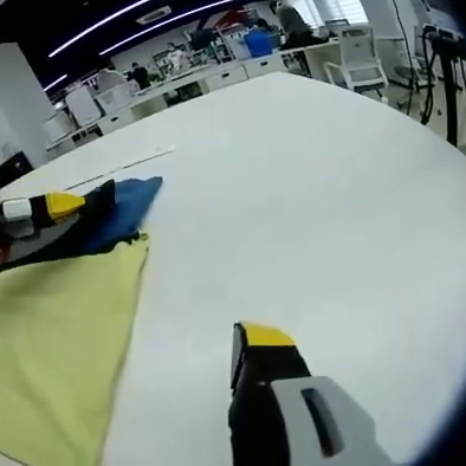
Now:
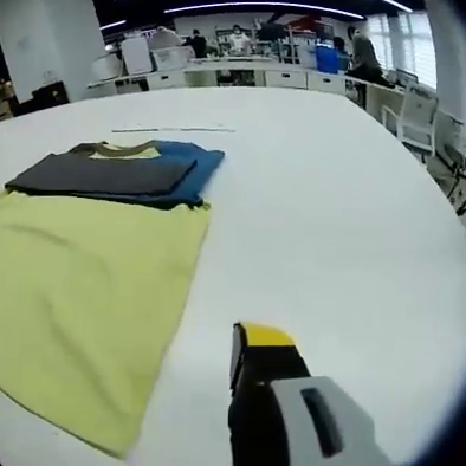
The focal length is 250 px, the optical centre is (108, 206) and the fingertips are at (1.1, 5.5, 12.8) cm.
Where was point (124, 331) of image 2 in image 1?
[75, 375]
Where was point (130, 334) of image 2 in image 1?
[80, 376]
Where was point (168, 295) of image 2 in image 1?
[111, 333]
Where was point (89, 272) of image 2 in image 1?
[43, 329]
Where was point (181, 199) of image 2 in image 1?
[120, 237]
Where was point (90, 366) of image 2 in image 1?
[49, 409]
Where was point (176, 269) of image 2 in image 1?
[118, 306]
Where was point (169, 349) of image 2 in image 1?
[119, 384]
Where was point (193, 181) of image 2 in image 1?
[131, 216]
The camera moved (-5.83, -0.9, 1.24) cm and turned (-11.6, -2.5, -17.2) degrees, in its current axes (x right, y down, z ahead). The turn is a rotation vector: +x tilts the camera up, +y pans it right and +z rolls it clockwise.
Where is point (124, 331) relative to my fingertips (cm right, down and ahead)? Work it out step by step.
Same point in image 1: (75, 375)
Lens distortion: too large to triangulate
Estimated depth ≈ 15.7 cm
Right of the camera ≈ 1.1 cm
Down from the camera ≈ 8.7 cm
Offset = (right, down, depth) - fingertips = (1.1, 8.7, 15.7) - (1.1, 5.5, 12.8) = (0.0, 3.2, 2.9) cm
Between the fingers? no
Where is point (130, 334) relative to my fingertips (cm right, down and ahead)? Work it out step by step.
Same point in image 1: (80, 376)
Lens distortion: too large to triangulate
Estimated depth ≈ 15.4 cm
Right of the camera ≈ 1.5 cm
Down from the camera ≈ 8.7 cm
Offset = (right, down, depth) - fingertips = (1.5, 8.7, 15.4) - (1.1, 5.5, 12.8) = (0.4, 3.2, 2.6) cm
Between the fingers? no
